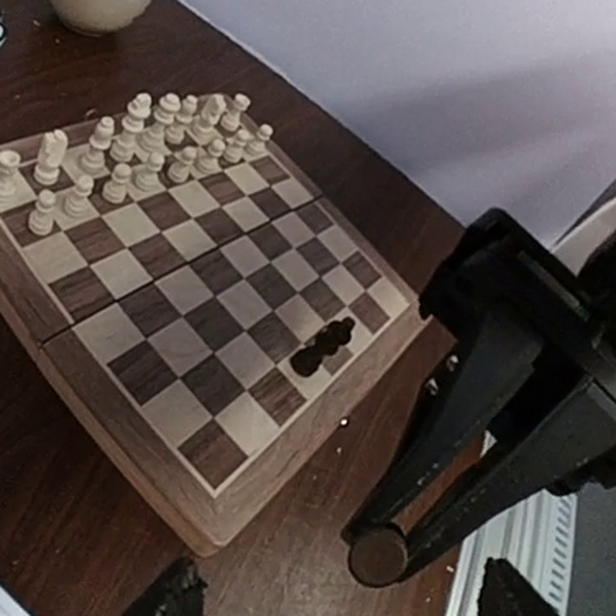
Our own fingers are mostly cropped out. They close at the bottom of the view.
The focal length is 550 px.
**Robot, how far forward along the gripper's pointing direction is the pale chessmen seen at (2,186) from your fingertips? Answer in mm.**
approximately 224 millimetres

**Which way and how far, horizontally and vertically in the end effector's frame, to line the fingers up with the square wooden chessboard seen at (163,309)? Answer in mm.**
108 millimetres left and 49 millimetres down

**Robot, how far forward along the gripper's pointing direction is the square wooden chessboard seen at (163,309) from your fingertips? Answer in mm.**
approximately 227 millimetres

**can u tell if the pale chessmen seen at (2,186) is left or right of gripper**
left

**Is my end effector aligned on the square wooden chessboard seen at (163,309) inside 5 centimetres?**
no

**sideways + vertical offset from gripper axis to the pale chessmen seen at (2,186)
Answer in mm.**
205 millimetres left and 32 millimetres up

